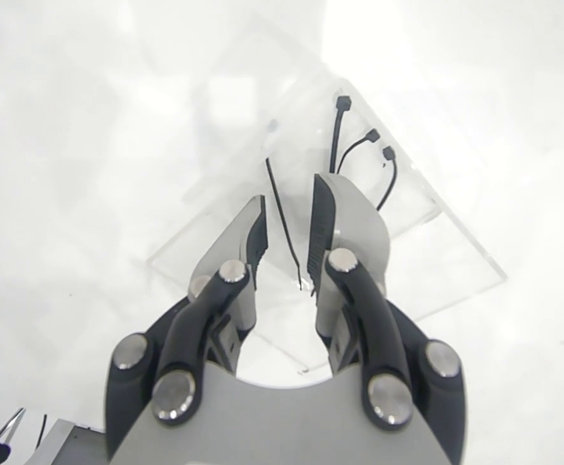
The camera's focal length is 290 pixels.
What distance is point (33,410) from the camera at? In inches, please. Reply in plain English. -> Depth: 11.3 inches.
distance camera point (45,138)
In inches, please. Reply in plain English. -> Estimated at 4.8 inches.
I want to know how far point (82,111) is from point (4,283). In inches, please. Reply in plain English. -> Around 5.3 inches, point to point.
